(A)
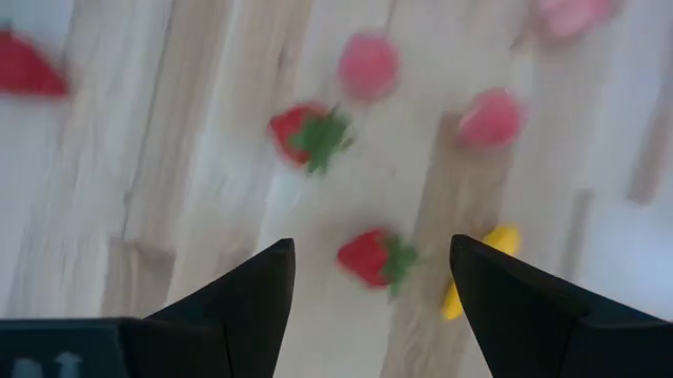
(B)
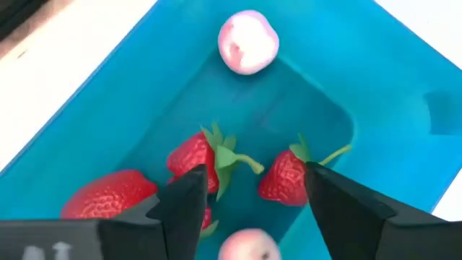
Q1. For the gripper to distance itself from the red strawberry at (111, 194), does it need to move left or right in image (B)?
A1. right

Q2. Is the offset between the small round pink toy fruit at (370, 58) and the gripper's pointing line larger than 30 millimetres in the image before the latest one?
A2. yes

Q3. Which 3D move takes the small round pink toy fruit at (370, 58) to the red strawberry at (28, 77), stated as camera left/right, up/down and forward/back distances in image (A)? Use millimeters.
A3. left by 175 millimetres / down by 9 millimetres / forward by 2 millimetres

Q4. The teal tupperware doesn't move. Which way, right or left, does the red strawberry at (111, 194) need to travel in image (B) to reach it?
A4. right

